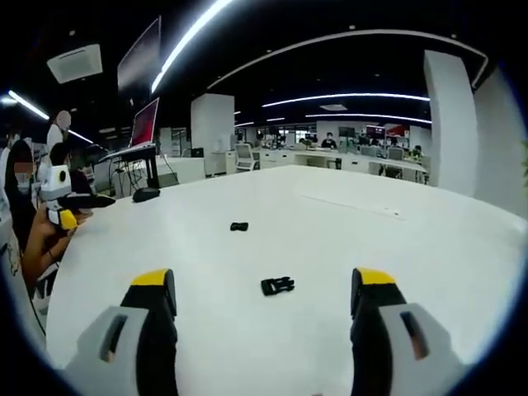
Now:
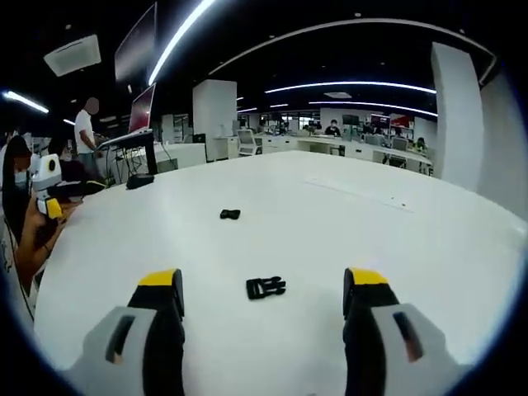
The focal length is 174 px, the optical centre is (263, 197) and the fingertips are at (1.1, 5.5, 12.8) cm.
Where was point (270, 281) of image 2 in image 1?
[281, 280]
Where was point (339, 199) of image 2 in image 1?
[338, 211]
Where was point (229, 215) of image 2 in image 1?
[238, 227]
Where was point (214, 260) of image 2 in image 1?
[229, 266]
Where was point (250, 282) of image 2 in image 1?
[264, 282]
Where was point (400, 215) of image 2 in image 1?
[398, 223]
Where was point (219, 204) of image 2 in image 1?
[227, 217]
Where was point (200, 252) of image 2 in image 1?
[214, 260]
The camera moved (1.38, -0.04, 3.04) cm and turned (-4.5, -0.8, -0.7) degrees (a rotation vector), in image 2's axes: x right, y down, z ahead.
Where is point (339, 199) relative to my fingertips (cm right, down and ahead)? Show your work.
In image 1: (338, 211)
Lens distortion: small
Without the rotation = (338, 211) rotated by (4.5, 0.8, 0.7) degrees = (341, 198)
Disparity in x = 341 - 339 = 2 px, too small to triangulate
Depth by eye ≈ 31.8 cm
Right of the camera ≈ 14.9 cm
Down from the camera ≈ 0.4 cm
From the fingertips = (right, down, depth) - fingertips = (14.9, 0.4, 31.8) - (1.1, 5.5, 12.8) = (13.8, -5.1, 19.0) cm
Between the fingers? no
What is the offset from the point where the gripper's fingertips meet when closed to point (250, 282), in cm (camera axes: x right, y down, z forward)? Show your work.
In image 1: (264, 282)
Lens distortion: small
Without the rotation = (264, 282) rotated by (4.5, 0.8, 0.7) degrees = (265, 266)
Disparity in y = 266 - 282 = -16 px
Pixels from centre = 266 - 197 = 69 px
Depth = (focal length · move down - pixels from centre · move ahead) / disparity = (174 · (-0.04) - 69 · 3.04) / (-16) = (-6.96 - 209.76) / (-16) = -216.72 / (-16) = 13.5 cm
Right of the camera ≈ -1.1 cm
Down from the camera ≈ 7.2 cm
From the fingertips = (right, down, depth) - fingertips = (-1.1, 7.2, 13.5) - (1.1, 5.5, 12.8) = (-2.2, 1.7, 0.7) cm
Between the fingers? maybe
